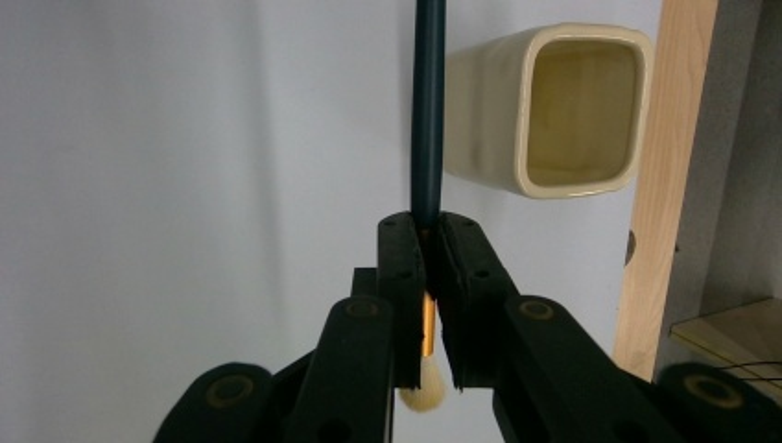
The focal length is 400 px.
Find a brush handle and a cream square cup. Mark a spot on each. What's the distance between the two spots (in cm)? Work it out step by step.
Brush handle: pixel (430, 115), depth ≈ 8.3 cm
Cream square cup: pixel (546, 87), depth ≈ 26.3 cm
Offset in the image plane ≈ 11.5 cm
Depth offset = 26.3 - 8.3 = 18.0 cm
Straight-line distance = √(offset in the image plane² + depth offset²) = √(11.5² + 18.0²) = 21.4 cm
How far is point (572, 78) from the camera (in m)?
0.243
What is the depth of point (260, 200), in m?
0.258
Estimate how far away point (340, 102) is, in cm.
26.0
